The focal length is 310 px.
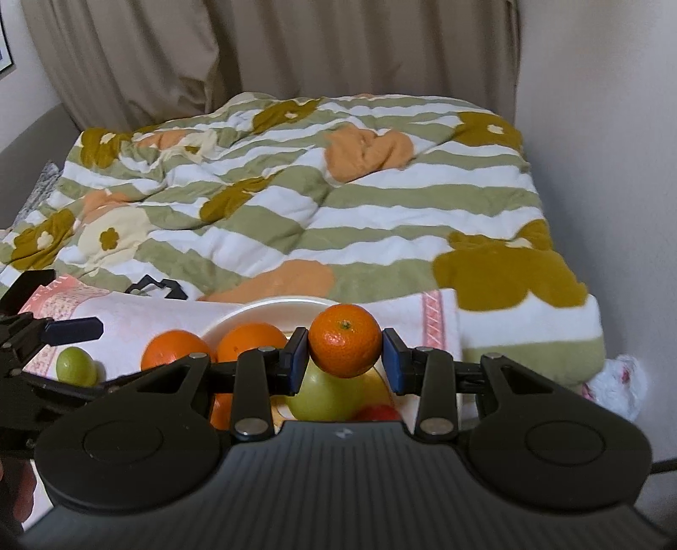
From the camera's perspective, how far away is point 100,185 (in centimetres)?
83.8

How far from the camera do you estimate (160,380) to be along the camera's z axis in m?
0.075

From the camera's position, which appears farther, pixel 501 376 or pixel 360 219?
pixel 360 219

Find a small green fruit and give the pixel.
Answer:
(76,366)

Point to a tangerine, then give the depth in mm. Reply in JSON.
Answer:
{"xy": [345, 340], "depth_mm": 128}

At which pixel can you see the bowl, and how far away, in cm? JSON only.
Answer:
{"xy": [262, 306], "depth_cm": 25.3}

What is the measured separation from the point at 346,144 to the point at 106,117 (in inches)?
54.47

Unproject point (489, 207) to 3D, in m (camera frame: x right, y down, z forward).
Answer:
(0.293, -0.113, 0.582)

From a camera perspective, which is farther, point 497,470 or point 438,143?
point 438,143

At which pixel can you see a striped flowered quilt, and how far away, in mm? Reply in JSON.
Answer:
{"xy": [317, 203], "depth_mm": 676}

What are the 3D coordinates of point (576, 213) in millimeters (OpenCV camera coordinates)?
(591, -128, 639)

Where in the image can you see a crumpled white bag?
[617, 380]

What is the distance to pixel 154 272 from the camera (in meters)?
0.592

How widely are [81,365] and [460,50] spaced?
135.8 cm

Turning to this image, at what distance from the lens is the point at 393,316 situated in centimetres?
28.4

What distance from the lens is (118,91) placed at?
1050 mm

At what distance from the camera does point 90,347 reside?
11.11 inches

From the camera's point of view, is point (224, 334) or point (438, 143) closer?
point (224, 334)

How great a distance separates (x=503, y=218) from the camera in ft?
1.820

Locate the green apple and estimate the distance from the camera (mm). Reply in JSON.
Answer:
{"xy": [334, 395], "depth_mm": 187}

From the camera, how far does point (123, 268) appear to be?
0.631 m

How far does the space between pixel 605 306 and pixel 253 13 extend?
4.678 ft

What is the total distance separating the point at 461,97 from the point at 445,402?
1332 millimetres
